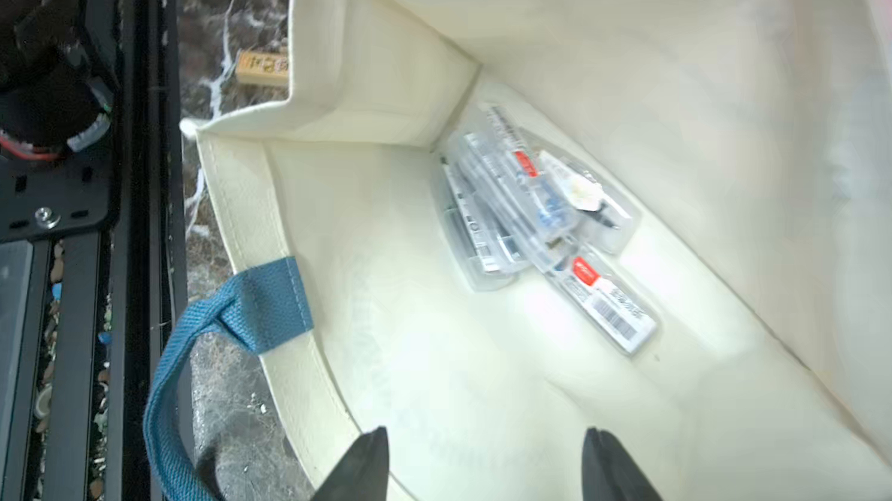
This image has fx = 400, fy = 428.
Gripper direction (vertical, image) to get closer to the canvas bag at (x=697, y=64): up.
Side of the gripper the canvas bag at (x=697, y=64) is on (as seen in the image): right
